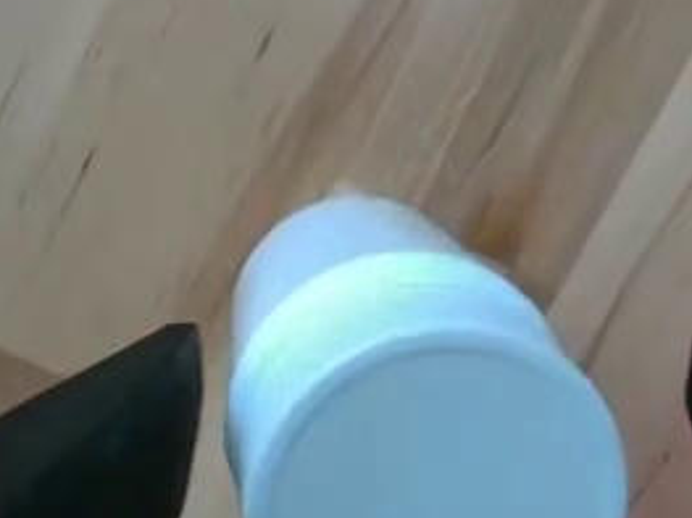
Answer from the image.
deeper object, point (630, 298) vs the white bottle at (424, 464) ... Point (630, 298).
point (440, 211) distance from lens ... 14.3 centimetres.
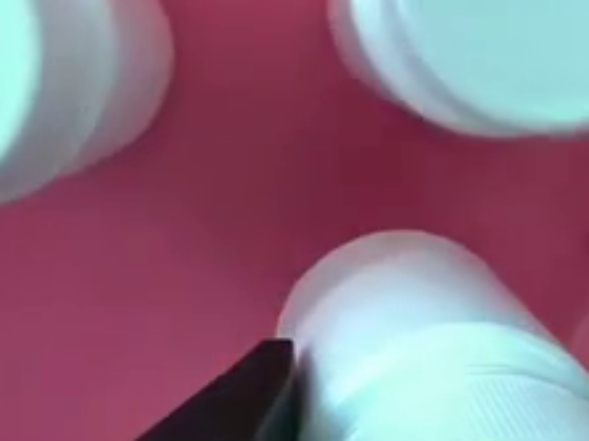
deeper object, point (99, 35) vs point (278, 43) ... Point (278, 43).
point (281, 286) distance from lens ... 16.7 centimetres.
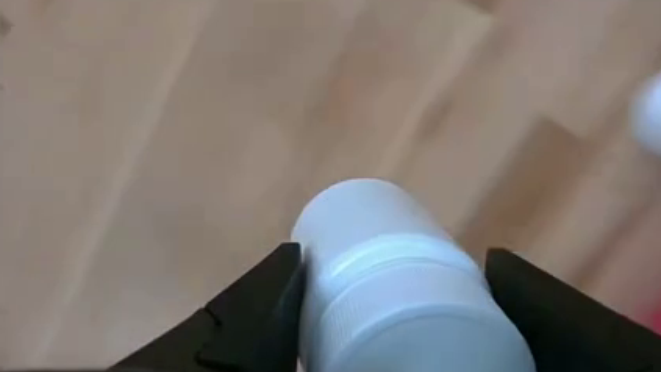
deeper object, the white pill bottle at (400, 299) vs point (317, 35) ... Point (317, 35).
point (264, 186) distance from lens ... 20.2 centimetres.
